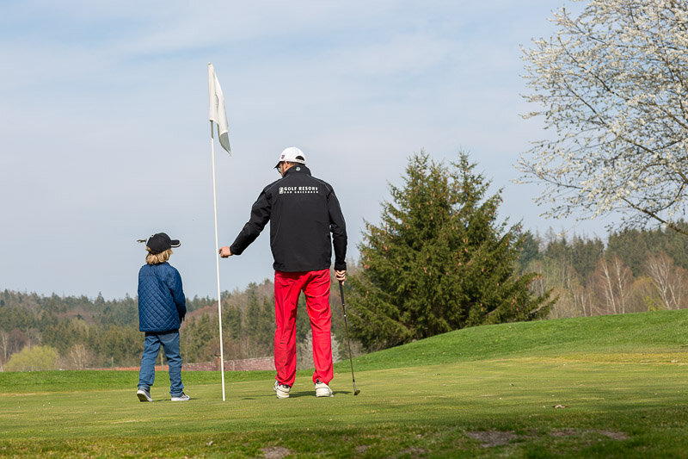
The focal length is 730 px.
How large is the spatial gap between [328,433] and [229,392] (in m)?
6.60

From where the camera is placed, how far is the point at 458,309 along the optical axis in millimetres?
35875

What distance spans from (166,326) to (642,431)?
6.16 m

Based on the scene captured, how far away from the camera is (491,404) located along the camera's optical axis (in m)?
6.32

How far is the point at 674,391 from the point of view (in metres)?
7.12

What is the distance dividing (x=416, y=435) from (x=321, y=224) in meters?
4.01

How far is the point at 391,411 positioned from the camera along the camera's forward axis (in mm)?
5844

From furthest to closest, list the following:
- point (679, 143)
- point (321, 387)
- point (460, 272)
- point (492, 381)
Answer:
point (460, 272), point (679, 143), point (492, 381), point (321, 387)

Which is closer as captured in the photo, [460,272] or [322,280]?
[322,280]

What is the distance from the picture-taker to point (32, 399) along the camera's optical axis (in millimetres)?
12250

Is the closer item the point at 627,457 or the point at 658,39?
the point at 627,457

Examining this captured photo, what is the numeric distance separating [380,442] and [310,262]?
12.8 feet

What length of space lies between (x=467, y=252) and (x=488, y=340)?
526 inches

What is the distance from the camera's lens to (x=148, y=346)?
9094 millimetres

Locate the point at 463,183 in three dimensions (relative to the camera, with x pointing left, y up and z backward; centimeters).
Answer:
(-619, 235, -3791)

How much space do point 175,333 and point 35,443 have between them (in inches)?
183

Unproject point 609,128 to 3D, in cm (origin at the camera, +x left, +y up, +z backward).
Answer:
(-736, 279, -2038)

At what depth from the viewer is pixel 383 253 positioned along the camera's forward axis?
3738 cm

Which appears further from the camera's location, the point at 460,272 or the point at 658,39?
the point at 460,272

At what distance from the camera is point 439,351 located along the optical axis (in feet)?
74.8

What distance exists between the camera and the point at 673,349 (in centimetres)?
1653

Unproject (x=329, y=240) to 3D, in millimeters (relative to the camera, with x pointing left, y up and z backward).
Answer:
(156, -123, -8055)

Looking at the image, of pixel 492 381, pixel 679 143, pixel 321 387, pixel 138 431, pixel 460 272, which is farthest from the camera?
pixel 460 272
